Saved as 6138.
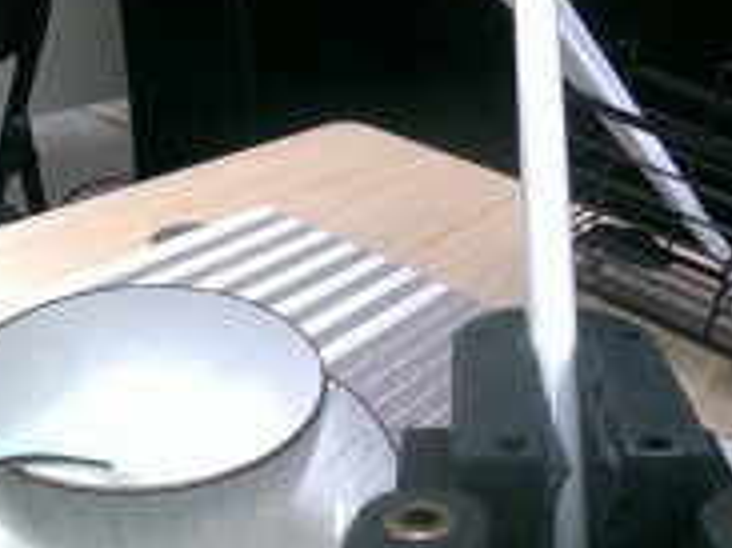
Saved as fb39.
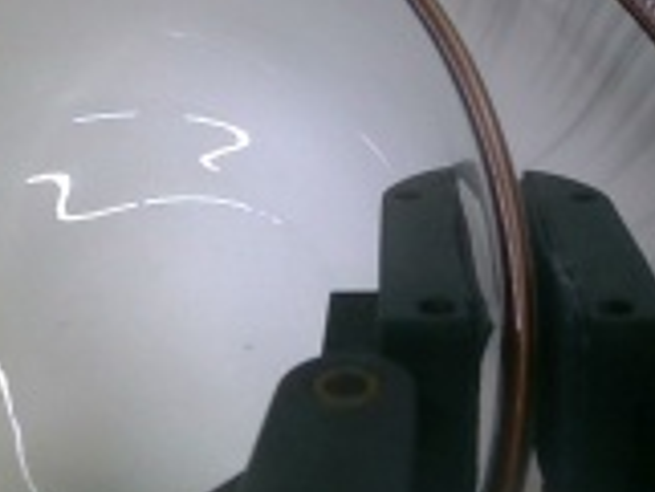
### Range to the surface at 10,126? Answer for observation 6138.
1.05 metres

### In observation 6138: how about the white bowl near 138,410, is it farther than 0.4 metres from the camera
no

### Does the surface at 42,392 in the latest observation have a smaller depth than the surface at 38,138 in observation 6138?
yes

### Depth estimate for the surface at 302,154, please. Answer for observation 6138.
0.68 metres

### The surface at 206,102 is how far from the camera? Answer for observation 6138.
1.62 metres

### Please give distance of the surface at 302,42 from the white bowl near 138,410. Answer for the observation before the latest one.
1.30 metres

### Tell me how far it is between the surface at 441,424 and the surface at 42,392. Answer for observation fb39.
0.11 metres

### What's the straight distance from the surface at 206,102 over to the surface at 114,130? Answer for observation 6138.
0.74 metres

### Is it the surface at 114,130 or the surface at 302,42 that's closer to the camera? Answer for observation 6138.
the surface at 302,42

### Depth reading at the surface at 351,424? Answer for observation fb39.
0.07 metres

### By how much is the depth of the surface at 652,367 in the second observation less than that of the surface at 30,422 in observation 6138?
0.22 metres

